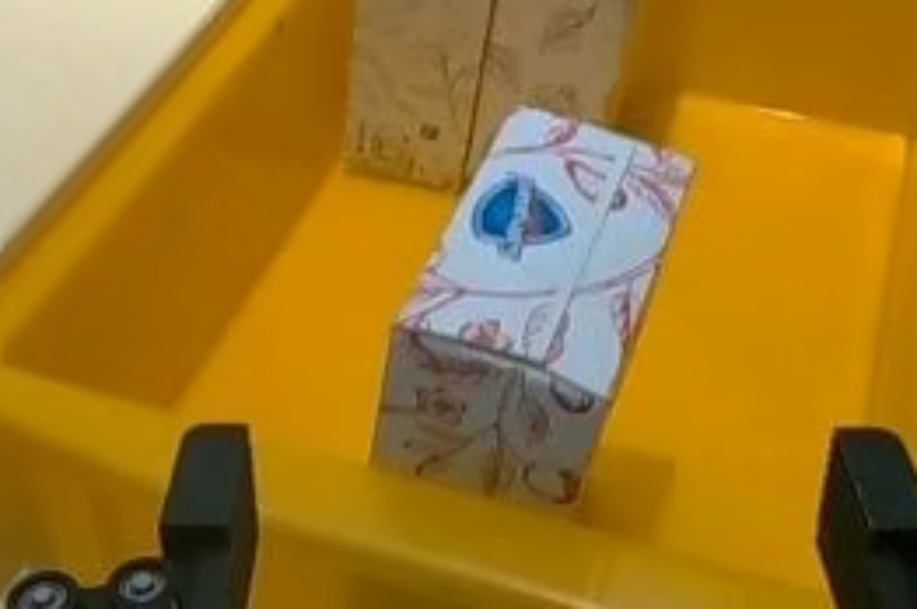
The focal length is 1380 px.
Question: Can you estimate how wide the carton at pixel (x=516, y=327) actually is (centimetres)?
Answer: 3.4

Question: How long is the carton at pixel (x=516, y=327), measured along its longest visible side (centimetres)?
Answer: 6.7

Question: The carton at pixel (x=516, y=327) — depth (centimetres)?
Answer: 21.0

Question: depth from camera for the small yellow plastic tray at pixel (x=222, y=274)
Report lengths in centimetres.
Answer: 34.1

